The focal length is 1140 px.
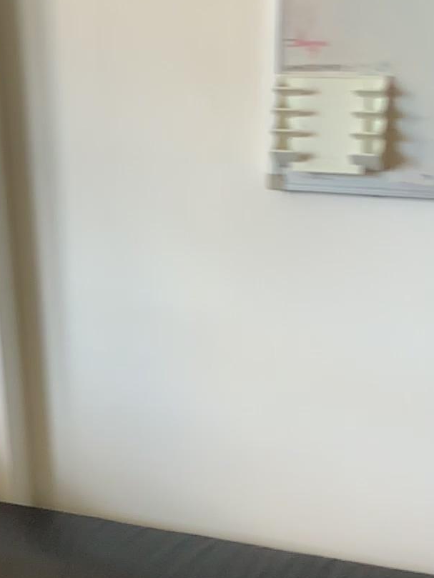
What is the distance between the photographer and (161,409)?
1.89 metres

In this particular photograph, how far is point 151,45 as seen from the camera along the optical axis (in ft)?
5.62

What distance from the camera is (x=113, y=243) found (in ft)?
6.02

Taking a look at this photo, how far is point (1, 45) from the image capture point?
181 centimetres

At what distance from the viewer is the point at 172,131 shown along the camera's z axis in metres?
1.74

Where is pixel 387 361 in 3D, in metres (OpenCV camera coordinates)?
(0.26, 0.11, 1.72)

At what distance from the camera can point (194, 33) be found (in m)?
1.69

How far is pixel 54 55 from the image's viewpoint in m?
1.77

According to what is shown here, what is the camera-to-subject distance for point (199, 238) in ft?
5.82

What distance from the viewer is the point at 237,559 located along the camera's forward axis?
1.86m
